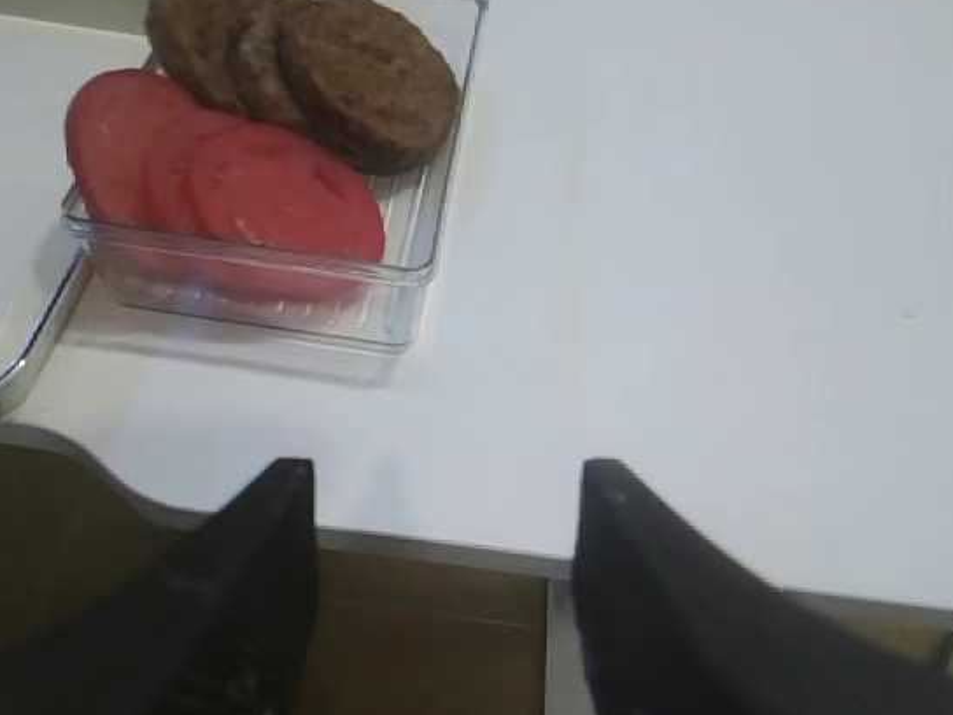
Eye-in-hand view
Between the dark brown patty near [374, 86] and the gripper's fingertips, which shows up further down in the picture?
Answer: The gripper's fingertips.
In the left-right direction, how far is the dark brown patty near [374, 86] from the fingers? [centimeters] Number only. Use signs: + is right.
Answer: -3
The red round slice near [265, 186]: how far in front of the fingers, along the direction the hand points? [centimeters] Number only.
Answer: 24
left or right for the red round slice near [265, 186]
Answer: left
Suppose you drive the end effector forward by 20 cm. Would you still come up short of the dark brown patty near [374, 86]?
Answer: Yes.
